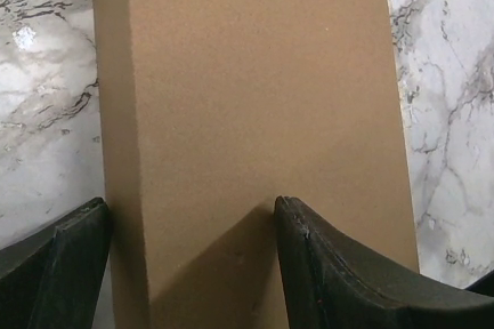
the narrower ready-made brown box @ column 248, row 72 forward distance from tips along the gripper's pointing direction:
3.8 centimetres.
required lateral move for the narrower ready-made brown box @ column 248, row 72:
Right.
